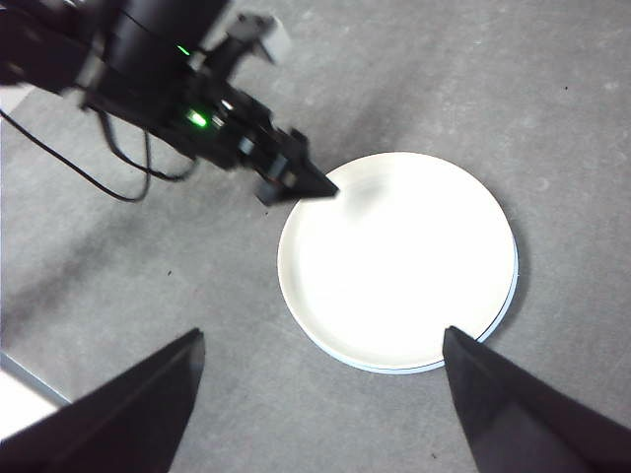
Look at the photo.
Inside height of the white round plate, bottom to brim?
2.2 cm.
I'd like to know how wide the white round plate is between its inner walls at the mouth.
19.7 cm.
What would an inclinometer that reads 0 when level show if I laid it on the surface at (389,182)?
25 deg.
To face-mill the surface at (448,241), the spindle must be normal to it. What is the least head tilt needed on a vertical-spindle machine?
6 deg.
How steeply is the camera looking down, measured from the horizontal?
55 deg.
